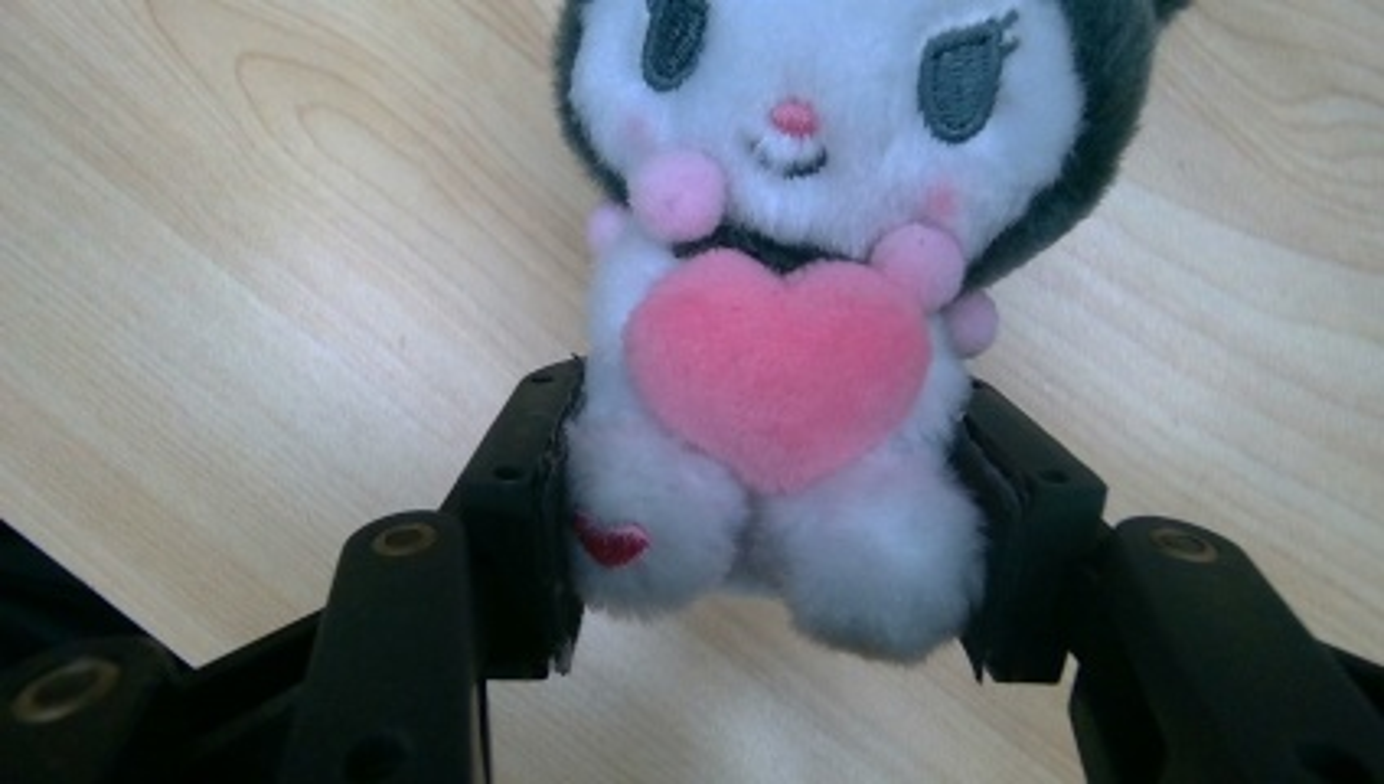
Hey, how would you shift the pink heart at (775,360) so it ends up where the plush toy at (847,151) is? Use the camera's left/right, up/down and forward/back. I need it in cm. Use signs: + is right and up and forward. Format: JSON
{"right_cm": 0.6, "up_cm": 1.8, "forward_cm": -0.1}
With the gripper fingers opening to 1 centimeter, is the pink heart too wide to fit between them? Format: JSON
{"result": true}
